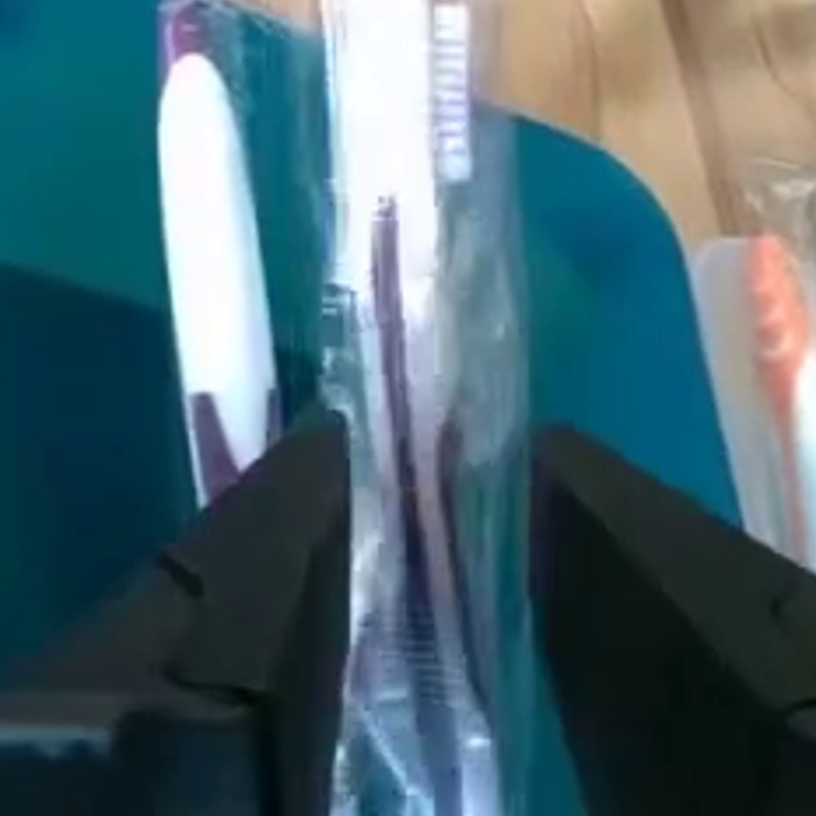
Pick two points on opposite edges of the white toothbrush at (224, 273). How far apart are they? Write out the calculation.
True span ≈ 1.3 cm
Opposite edges: (171, 280), (261, 269)
Span in pixels = √((261 - 171)² + (280 - 269)²) = 91 px
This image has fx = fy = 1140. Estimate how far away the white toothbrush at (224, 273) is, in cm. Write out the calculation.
Depth = focal length · true span / span in pixels = 1140 · 1.3 / 91 = 16.3 cm
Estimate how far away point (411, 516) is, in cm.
9.9
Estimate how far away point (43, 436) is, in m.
0.196
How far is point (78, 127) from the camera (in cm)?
19.3
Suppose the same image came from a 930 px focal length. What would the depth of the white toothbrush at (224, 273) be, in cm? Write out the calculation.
Depth = focal length · true span / span in pixels = 930 · 1.3 / 91 = 13.3 cm
